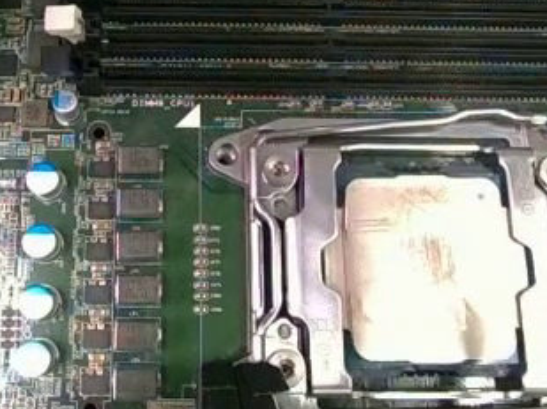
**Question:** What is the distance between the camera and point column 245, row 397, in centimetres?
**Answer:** about 14.0 centimetres

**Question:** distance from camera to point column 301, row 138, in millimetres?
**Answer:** about 178 millimetres

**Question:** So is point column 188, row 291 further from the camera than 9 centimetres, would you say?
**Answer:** yes

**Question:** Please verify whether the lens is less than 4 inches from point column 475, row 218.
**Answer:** no

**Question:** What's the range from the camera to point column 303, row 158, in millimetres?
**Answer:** about 175 millimetres

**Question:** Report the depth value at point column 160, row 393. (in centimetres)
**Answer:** about 16.7 centimetres

